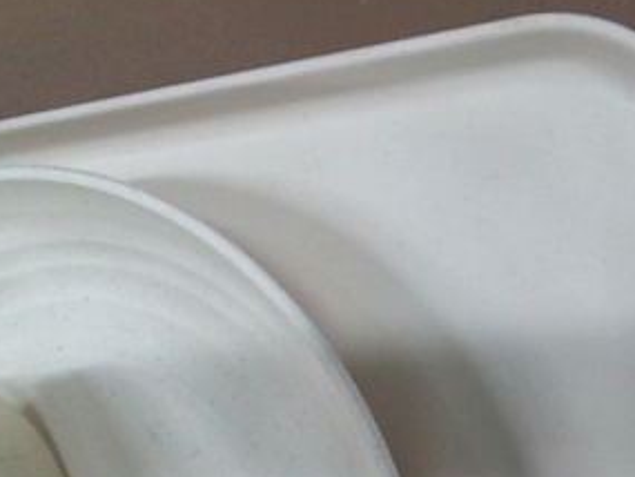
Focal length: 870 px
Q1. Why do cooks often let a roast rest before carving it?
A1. Resting helps the meat keep its juices when it is cut.

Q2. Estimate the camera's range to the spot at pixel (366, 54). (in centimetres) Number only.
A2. 18.3

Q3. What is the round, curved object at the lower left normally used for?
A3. holding or serving food

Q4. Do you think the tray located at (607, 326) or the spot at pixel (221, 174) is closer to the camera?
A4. tray located at (607, 326)

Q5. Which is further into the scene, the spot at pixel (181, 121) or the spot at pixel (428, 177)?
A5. spot at pixel (181, 121)

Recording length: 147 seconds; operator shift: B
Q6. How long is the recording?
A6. 147 seconds

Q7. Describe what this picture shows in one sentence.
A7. A close view of an off-white bowl resting on a pale tray with rounded corners, with part of a yellowish object inside the bowl.

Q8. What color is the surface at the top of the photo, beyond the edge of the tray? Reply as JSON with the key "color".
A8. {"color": "brown"}

